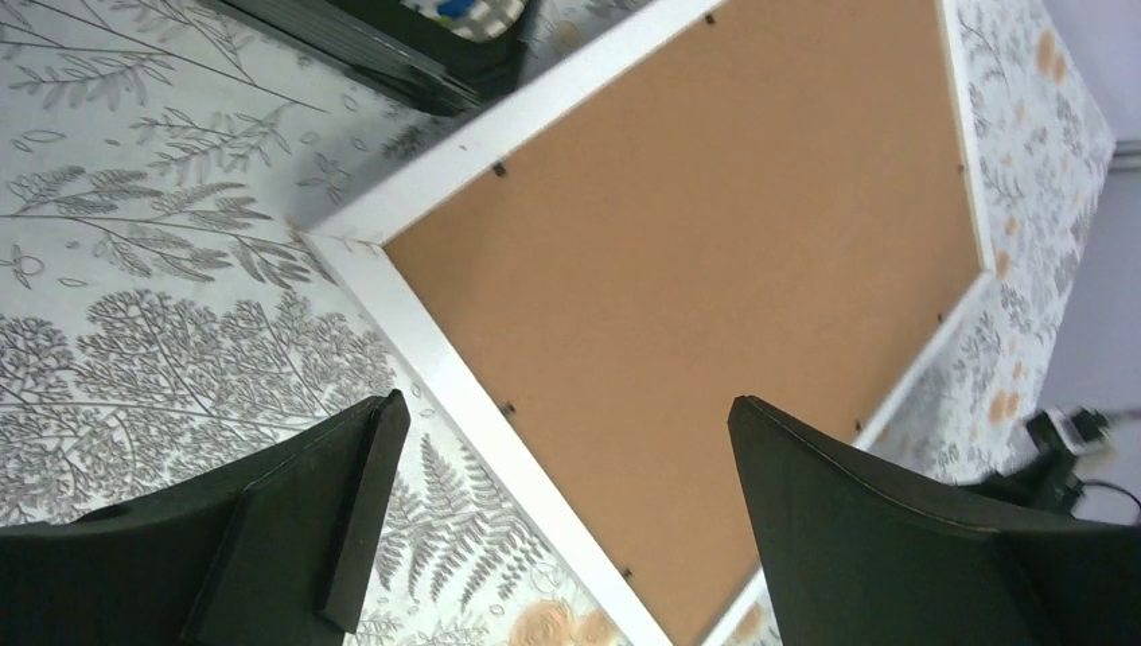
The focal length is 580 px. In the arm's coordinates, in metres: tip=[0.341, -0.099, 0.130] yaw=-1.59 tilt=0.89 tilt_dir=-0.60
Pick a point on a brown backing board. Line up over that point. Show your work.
Brown backing board: pixel (711, 252)
Going straight down, the gripper lands at: (425, 341)
Error right in the image ≈ 0.158 m
Error up in the image ≈ 0.033 m
Image right, in the arm's axes = (cos(yaw), sin(yaw)) = (cos(-1.59), sin(-1.59)) = (-0.019, -1.000)
Image up, in the arm's axes = (-sin(yaw), cos(yaw)) = (1.000, -0.019)
Move = error right × image right + error up × image up = 0.158 × (-0.019, -1.000) + 0.033 × (1.000, -0.019) = (0.030, -0.159) m
New position = tip + move = (0.341, -0.099) + (0.030, -0.159) = (0.371, -0.258) m
Distance to move = √(0.030² + (-0.159)²) = 0.162 m
Lined up to begin with (within 0.02 m)? 0.162 ≥ 0.02, so no
